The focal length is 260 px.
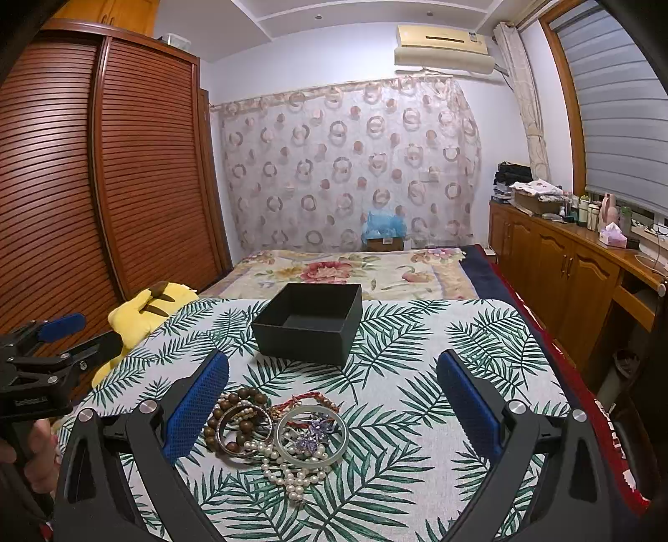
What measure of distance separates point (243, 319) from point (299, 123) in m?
2.051

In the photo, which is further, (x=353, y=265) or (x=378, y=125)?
(x=378, y=125)

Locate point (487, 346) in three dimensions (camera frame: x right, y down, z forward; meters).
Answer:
(0.217, 0.091, 0.304)

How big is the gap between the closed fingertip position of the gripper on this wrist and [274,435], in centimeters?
14.9

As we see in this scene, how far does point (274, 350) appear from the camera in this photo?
341 mm

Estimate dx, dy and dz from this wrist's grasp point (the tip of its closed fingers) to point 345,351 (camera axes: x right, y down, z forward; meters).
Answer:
(0.016, 0.053, 0.191)

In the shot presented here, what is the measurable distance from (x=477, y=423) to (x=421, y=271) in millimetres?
1250

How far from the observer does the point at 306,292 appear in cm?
42.9

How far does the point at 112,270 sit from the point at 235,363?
817mm

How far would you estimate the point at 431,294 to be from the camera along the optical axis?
1010 mm

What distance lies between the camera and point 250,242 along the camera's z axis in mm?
2419

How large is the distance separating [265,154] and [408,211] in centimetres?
136.1

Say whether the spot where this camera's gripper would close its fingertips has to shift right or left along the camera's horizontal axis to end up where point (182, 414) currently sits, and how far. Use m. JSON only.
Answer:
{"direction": "left", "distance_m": 0.049}

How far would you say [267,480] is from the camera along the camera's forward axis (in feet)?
0.588

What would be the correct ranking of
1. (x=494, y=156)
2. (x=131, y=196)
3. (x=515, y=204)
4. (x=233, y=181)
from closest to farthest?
(x=131, y=196)
(x=515, y=204)
(x=494, y=156)
(x=233, y=181)

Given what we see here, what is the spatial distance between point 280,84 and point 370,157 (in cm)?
109.4

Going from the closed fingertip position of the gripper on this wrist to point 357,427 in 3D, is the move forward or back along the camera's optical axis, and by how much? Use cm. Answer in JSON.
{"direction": "forward", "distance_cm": 10.3}

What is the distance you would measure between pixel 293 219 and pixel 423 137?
1.361m

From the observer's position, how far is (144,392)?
0.278 meters

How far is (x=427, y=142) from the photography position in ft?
5.957

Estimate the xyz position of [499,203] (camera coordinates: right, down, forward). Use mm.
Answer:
(1413, -663, 1773)

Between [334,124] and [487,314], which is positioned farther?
[334,124]

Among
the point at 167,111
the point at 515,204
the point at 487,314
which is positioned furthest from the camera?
the point at 515,204

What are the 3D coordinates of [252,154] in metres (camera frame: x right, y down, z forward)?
(-0.729, -1.162, 2.060)

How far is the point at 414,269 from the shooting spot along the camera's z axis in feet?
4.192

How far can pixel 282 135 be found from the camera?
6.453 ft

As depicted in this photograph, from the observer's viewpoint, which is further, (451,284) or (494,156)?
(494,156)
